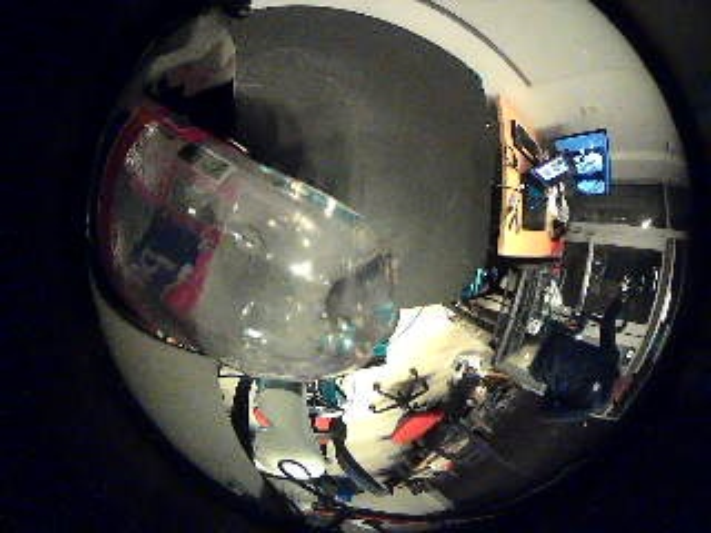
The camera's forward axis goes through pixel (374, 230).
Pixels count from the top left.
Query: What's the range from the camera to the surface at (254,103)?
[A] 25.3 centimetres [B] 41.3 centimetres
Result: A
Query: which one closer to camera, the surface at (461,352) or the surface at (372,121)?
[A] the surface at (372,121) [B] the surface at (461,352)
Result: A
Query: Find the distance between the surface at (254,103) and the surface at (461,352).
[A] 81.7 centimetres [B] 262.2 centimetres [C] 146.3 centimetres [D] 469.9 centimetres
Result: B
Query: In this picture, how far from the camera is the surface at (356,152)?
[A] 22.4 centimetres [B] 33.4 centimetres
Result: B
